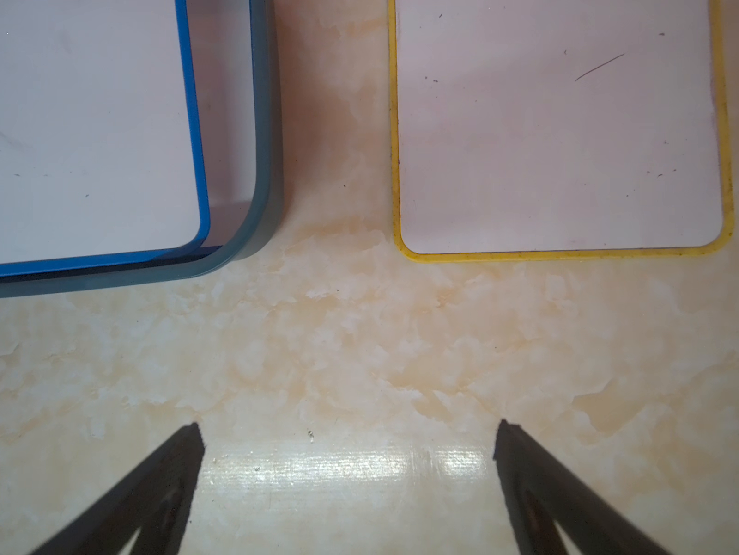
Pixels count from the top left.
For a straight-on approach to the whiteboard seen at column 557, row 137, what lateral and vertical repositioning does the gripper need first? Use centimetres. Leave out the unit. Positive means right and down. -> +14.8, -6.9
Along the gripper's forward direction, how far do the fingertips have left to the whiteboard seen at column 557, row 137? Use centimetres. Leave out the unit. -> 17.2
